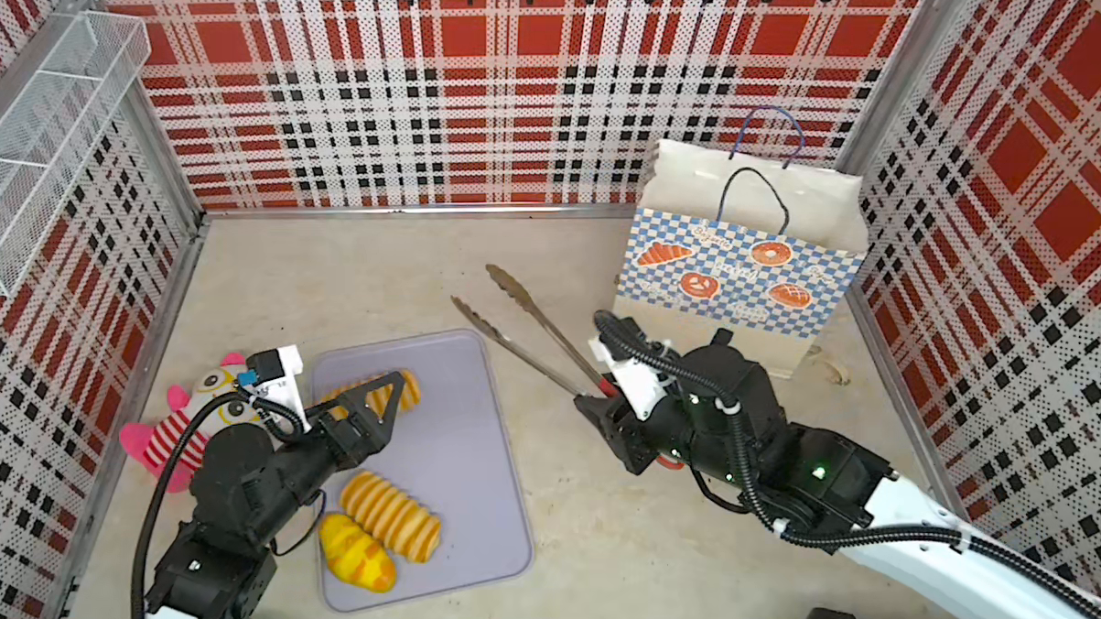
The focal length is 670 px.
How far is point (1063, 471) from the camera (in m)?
0.776
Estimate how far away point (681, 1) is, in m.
0.967
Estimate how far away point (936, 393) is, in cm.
99.3
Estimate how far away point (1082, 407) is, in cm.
75.1
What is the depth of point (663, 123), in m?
1.155
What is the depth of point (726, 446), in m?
0.535
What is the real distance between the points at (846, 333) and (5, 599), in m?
1.207
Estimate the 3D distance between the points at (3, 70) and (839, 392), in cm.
118.4
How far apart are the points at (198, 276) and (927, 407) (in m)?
1.186
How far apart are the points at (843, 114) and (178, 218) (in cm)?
117.5
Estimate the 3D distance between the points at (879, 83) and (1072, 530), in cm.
66.3
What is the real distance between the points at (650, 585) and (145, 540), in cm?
57.2
